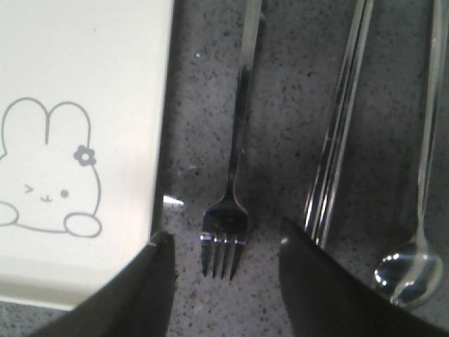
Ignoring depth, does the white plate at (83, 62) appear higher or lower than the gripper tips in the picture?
higher
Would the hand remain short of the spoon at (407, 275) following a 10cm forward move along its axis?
no
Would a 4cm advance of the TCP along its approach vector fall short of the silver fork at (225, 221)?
yes
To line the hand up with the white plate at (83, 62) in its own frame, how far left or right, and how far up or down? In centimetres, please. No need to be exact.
8cm left, 5cm up
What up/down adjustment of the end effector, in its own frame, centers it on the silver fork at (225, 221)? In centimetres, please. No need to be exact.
3cm down
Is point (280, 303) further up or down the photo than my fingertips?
down
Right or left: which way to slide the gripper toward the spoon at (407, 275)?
right
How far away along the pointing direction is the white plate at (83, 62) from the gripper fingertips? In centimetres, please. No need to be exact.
9cm
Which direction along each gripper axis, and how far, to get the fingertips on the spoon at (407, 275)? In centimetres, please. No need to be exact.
10cm right, 6cm down, 6cm forward
